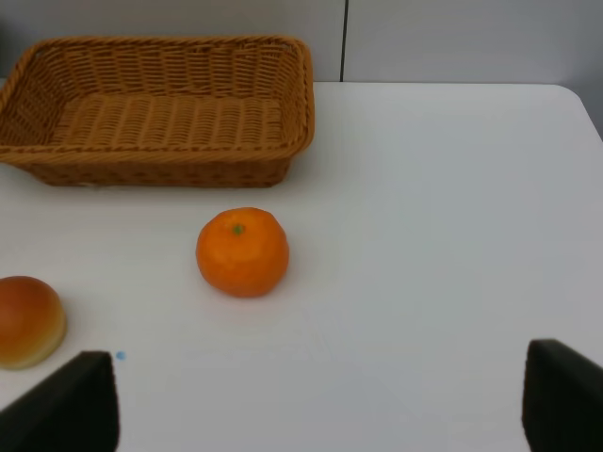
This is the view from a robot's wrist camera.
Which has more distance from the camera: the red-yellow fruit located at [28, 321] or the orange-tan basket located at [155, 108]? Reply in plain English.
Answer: Between the orange-tan basket located at [155, 108] and the red-yellow fruit located at [28, 321], the greater distance from the camera belongs to the orange-tan basket.
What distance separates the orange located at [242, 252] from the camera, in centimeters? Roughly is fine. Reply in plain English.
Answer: The camera is separated from the orange located at [242, 252] by 43 cm.
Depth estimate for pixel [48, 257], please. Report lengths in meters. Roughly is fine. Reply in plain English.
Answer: From where the picture was taken, pixel [48, 257] is about 0.48 m away.
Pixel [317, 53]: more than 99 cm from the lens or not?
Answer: No
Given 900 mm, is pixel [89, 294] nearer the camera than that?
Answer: Yes
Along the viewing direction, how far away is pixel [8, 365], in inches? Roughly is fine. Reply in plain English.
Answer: The depth of pixel [8, 365] is 15 in.
